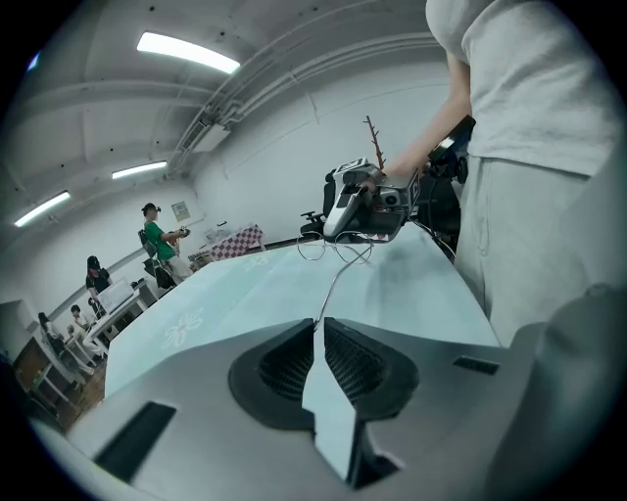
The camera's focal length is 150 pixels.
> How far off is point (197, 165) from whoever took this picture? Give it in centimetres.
337.9 cm
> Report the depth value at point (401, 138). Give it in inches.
73.0 in
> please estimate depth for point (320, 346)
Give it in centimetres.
16.8 cm
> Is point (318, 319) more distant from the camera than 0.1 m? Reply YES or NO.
YES
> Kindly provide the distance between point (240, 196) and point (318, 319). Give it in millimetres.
3857 mm
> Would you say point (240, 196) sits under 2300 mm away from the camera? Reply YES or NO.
NO
